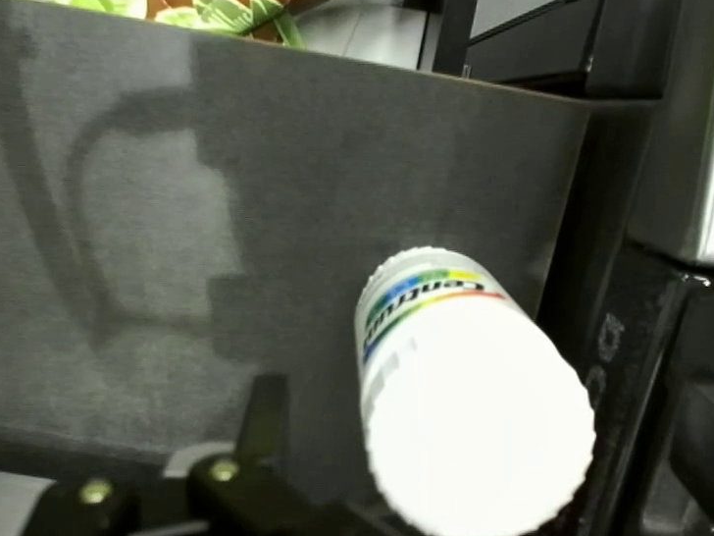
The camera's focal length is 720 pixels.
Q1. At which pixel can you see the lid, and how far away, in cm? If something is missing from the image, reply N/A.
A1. column 479, row 441, 17.0 cm

